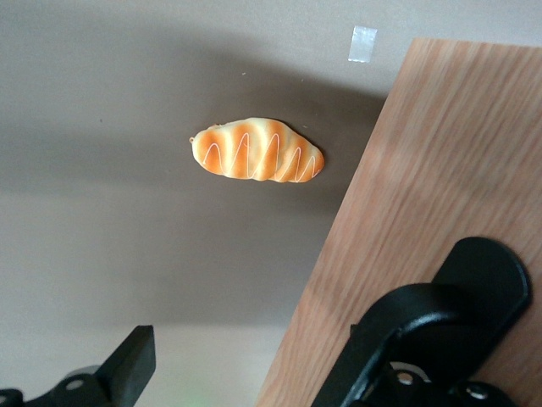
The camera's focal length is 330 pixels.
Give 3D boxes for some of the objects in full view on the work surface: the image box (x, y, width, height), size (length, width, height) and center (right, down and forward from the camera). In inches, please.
toy bread: [190, 118, 134, 64]; [5.1, 2.2, 1.5]; [-0.4, -2.2, 12.8] in

